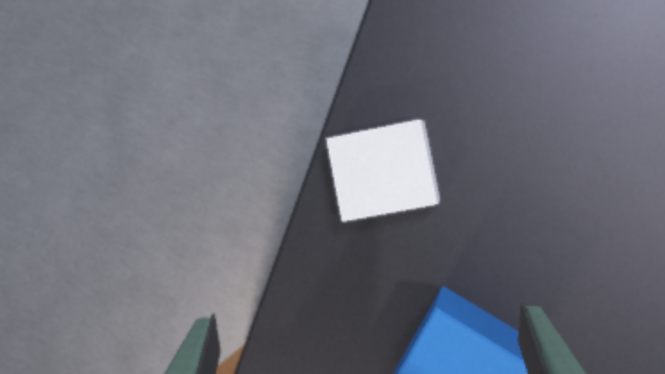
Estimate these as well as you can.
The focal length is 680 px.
the block at [383, 170] ahead of fingertips along the gripper's axis	0.105 m
lateral move to align with the block at [383, 170]	Right 0.008 m
distance, fingertips to the spot at pixel [508, 244]	0.124 m
